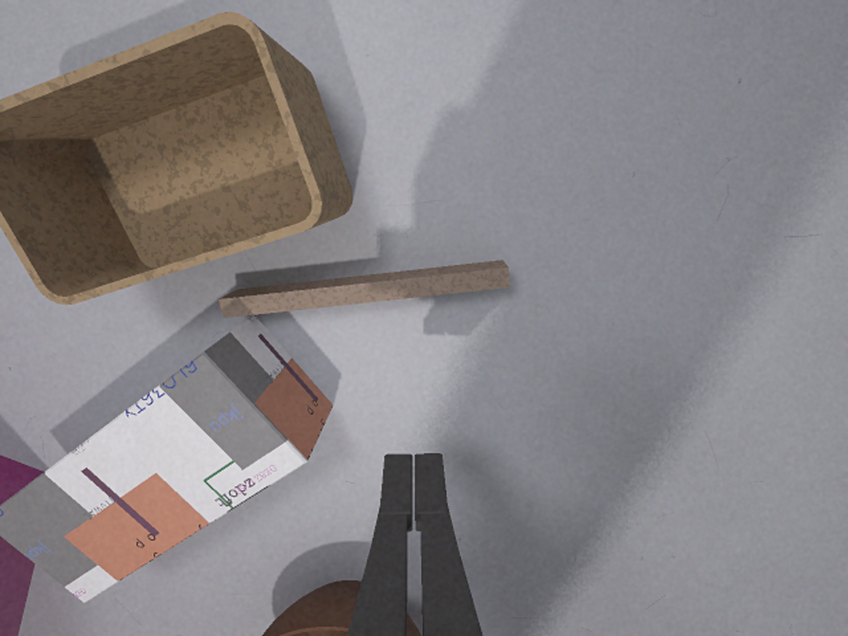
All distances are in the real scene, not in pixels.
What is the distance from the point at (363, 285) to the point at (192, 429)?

0.095m

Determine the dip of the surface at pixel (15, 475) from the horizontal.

90°

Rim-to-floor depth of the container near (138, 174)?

0.053m

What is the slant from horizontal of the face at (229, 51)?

90°

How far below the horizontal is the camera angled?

72°

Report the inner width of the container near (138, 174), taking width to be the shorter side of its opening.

0.061m

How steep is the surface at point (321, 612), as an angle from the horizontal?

78°

